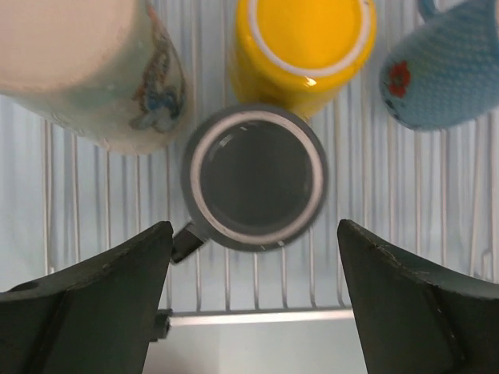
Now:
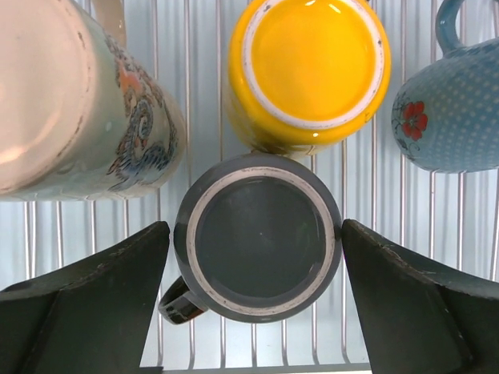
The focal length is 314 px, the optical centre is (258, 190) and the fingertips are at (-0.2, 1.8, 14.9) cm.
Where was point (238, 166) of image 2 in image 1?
[237, 110]
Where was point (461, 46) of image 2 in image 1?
[439, 13]
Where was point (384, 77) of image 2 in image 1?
[370, 34]
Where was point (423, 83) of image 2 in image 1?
[406, 45]
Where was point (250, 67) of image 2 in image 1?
[255, 24]
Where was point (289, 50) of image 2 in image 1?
[289, 10]
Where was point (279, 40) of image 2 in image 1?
[280, 1]
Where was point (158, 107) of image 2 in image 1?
[173, 54]
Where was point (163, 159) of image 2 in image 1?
[175, 109]
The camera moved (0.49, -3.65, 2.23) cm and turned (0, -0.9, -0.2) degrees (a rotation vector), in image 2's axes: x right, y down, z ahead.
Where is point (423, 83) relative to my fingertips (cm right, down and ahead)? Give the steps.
Same point in image 1: (406, 45)
Lens distortion: small
With the camera's turn undone = (406, 45) rotated by (0, 0.9, 0.2) degrees = (413, 44)
Disparity in y = 44 − 83 = -39 px
Pixels from centre = 44 − 190 = -146 px
Depth = (focal length × move down − pixels from centre × move ahead) ÷ disparity = (314 × (-3.65) − (-146) × 2.23) ÷ (-39) = (-1146.1 − (-325.58)) ÷ (-39) = -820.52 ÷ (-39) = 21.0 cm
Right of the camera ≈ 11.1 cm
Down from the camera ≈ -7.3 cm
From the fingertips = (right, down, depth) − fingertips = (11.1, -7.3, 21.0) − (-0.2, 1.8, 14.9) = (11.3, -9.1, 6.1) cm
Between the fingers? no
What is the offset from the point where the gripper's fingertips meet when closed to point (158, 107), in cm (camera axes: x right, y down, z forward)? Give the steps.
Same point in image 1: (173, 54)
Lens distortion: small
With the camera's turn undone = (173, 54) rotated by (0, 0.9, 0.2) degrees = (179, 54)
Disparity in y = 54 − 107 = -53 px
Pixels from centre = 54 − 190 = -136 px
Depth = (focal length × move down − pixels from centre × move ahead) ÷ disparity = (314 × (-3.65) − (-136) × 2.23) ÷ (-53) = (-1146.1 − (-303.28)) ÷ (-53) = -842.82 ÷ (-53) = 15.9 cm
Right of the camera = (x − centre x) × depth ÷ focal length = (158 − 258) × 15.9 ÷ 314 = -5.1 cm
Down from the camera = (y − centre y) × depth ÷ focal length = (107 − 190) × 15.9 ÷ 314 = -4.2 cm
From the fingertips = (right, down, depth) − fingertips = (-5.1, -4.2, 15.9) − (-0.2, 1.8, 14.9) = (-4.9, -6.0, 1.0) cm
Between the fingers? no
